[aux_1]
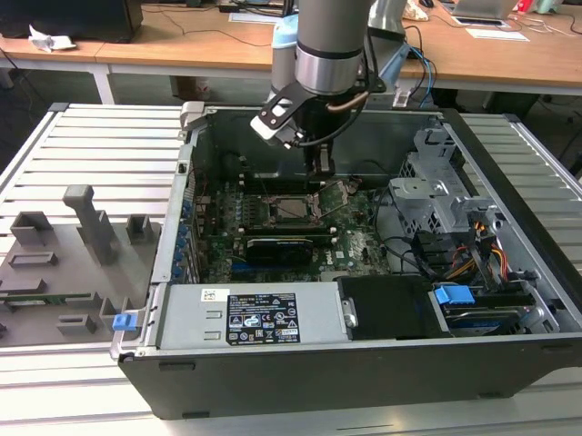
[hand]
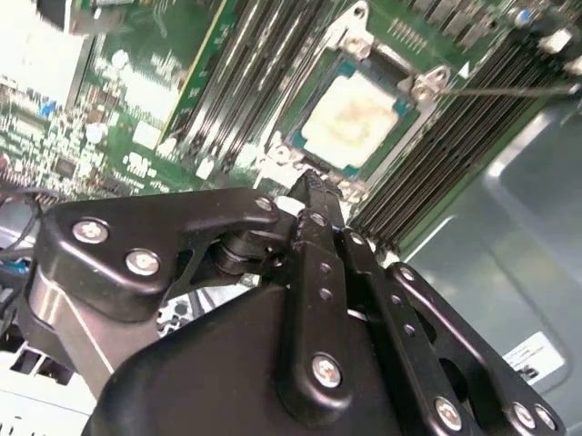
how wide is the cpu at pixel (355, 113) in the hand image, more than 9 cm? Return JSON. {"value": false}
